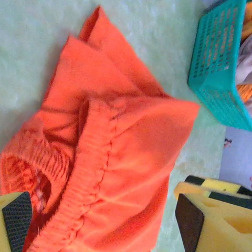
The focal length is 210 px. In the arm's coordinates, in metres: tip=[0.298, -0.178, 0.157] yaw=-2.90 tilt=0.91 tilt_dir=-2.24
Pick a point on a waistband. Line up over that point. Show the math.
Waistband: pixel (91, 174)
Going straight down, the gripper lands at: (9, 159)
Gap right in the picture ≈ 0.076 m
Gap up in the picture ≈ -0.021 m
Picture right, in the arm's axes = (cos(yaw), sin(yaw)) = (cos(-2.90), sin(-2.90)) = (-0.971, -0.239)
Picture up, in the arm's axes = (-sin(yaw), cos(yaw)) = (0.239, -0.971)
Move = gap right * picture right + gap up * picture up = 0.076 * (-0.971, -0.239) + (-0.021) * (0.239, -0.971) = (-0.079, 0.002) m
Target = tip + move = (0.298, -0.178) + (-0.079, 0.002) = (0.219, -0.176) m
Distance to move = sqrt((-0.079)^2 + 0.002^2) = 0.079 m
Lined up to begin with (within 0.02 m)? 0.079 >= 0.02, so no
